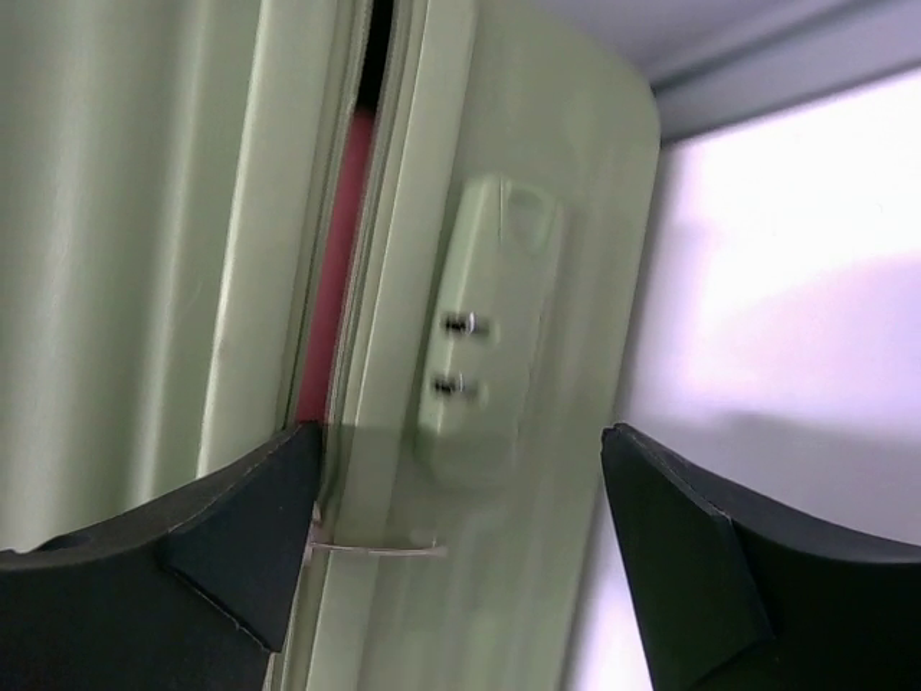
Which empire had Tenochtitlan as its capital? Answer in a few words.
The Aztec Empire
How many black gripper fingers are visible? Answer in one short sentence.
There are two black gripper fingers.
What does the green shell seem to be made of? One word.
Plastic
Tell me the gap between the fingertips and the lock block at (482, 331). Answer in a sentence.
The lock block at (482, 331) sits 0.029 metres from the gripper's fingertips.
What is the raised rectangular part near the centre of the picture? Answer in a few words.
A pale green suitcase lock
